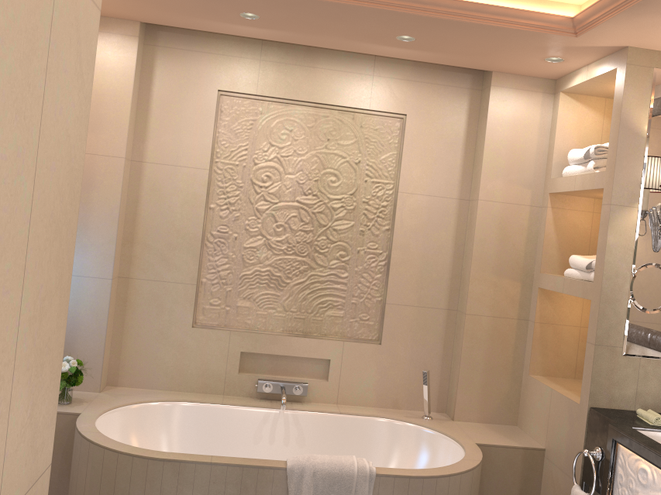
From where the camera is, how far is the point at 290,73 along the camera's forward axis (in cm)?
382

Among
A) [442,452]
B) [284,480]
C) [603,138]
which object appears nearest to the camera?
[284,480]

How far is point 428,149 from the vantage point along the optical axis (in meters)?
3.92

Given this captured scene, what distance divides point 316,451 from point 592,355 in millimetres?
1506

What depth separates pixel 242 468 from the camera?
9.25 ft

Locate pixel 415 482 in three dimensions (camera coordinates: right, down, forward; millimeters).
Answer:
(358, 984, 2907)

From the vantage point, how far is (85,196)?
3.59 metres

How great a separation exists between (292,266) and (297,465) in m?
1.32

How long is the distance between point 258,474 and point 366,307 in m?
1.36

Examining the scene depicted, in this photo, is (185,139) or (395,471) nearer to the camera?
(395,471)

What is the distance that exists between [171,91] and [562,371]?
2.66 m

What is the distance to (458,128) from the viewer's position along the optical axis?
3.94m

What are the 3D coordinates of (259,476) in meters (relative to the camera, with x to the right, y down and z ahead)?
(-0.29, 0.93, 2.83)

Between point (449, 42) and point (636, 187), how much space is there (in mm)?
1111

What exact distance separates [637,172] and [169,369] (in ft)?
8.53

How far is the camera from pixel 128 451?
2827mm

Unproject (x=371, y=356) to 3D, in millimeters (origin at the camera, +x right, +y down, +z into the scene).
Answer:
(235, 623, 3936)

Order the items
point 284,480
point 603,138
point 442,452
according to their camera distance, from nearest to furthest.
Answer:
point 284,480
point 442,452
point 603,138

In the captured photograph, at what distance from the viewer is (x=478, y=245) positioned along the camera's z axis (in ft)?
12.5

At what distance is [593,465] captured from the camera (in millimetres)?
2913

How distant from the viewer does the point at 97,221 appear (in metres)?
3.60

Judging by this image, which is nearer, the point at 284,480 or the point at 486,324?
the point at 284,480
